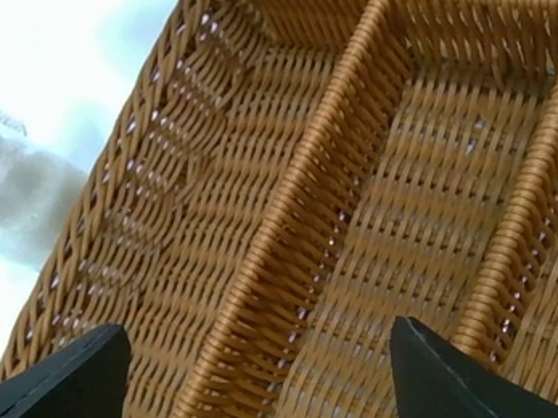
The distance from the camera to the point at x=227, y=129 is 339 mm.
The distance from the camera to the point at x=525, y=198 is 200 mm.
The distance from the camera to the point at x=121, y=336 is 139 mm.
The distance from the camera to the point at x=370, y=402 is 252 mm.
The distance from the camera to the point at x=492, y=340 is 209 mm.
The distance from the camera to the point at x=344, y=89 is 254 mm.
